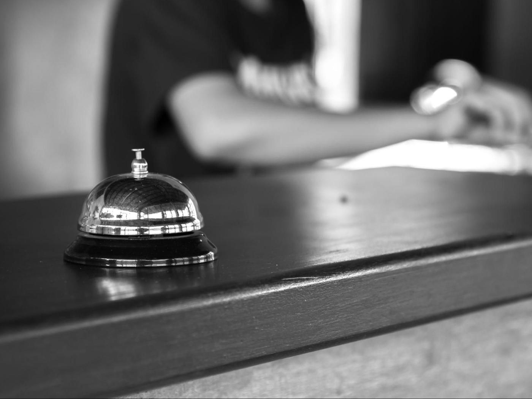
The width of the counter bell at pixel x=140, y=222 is 2.7 in.
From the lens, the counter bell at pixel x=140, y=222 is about 23.6 in away.
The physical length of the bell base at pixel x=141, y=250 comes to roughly 3.3 in.
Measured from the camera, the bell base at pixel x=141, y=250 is 23.6 in away.
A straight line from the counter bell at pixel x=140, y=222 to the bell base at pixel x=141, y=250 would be 0.6 in long.
